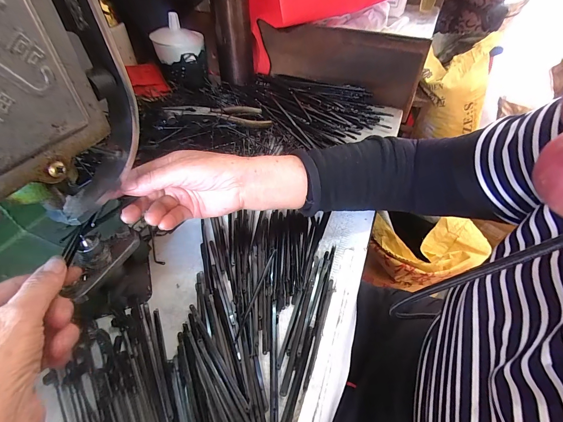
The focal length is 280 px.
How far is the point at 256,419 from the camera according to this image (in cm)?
20.3

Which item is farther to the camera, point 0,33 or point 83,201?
point 83,201

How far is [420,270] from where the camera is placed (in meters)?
0.610

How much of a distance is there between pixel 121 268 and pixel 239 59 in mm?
437

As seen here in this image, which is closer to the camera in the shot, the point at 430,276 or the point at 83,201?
the point at 83,201

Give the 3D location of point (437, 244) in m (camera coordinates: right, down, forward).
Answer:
(0.392, 0.084, 0.710)

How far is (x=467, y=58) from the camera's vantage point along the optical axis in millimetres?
1332

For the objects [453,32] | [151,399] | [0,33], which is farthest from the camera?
[453,32]

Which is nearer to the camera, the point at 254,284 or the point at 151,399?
the point at 151,399

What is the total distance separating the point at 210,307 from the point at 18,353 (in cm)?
13.0

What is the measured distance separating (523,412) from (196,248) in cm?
28.0

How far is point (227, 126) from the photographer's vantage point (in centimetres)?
40.3

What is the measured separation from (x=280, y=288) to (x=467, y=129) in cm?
155.3

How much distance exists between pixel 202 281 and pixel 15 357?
14.3 cm

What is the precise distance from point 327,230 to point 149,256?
0.646 ft

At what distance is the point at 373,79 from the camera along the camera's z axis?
54.7 centimetres

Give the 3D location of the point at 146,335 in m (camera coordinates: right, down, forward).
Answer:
(-0.116, 0.108, 0.243)

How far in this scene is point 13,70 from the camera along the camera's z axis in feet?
0.437

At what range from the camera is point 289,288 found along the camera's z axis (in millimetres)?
271

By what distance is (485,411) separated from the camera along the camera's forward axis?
6.80 inches

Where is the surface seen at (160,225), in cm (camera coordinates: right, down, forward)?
(-10.7, 1.2, 24.9)

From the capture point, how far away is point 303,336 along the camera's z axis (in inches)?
9.53

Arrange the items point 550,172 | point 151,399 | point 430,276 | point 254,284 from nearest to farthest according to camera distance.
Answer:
1. point 550,172
2. point 151,399
3. point 254,284
4. point 430,276
